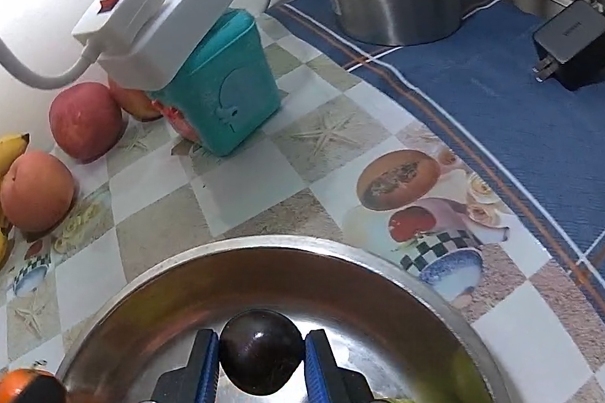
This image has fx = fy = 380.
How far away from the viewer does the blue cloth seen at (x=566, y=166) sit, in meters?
I'd say 0.171 meters.
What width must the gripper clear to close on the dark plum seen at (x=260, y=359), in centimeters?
That'd be about 2.8 centimeters.
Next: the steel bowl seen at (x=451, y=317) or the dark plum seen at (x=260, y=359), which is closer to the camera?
Pretty sure it's the dark plum.
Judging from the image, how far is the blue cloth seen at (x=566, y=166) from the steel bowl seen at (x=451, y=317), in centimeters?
Somewhere around 14.3 centimeters.
